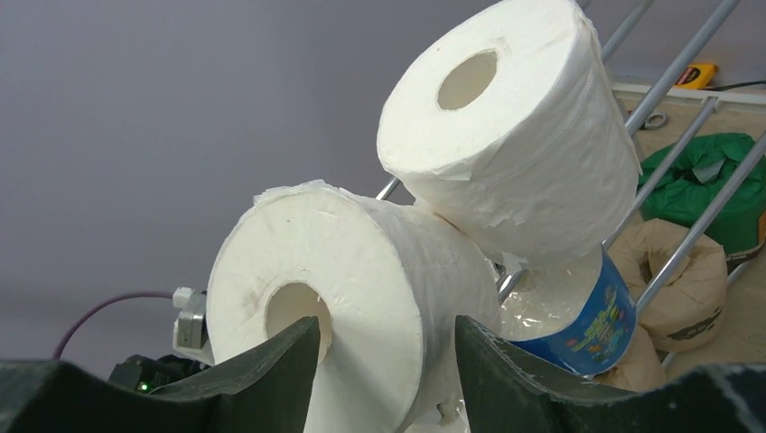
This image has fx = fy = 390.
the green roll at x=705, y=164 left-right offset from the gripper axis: Right by 32.6 centimetres.
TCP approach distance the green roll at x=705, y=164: 24.1 centimetres.
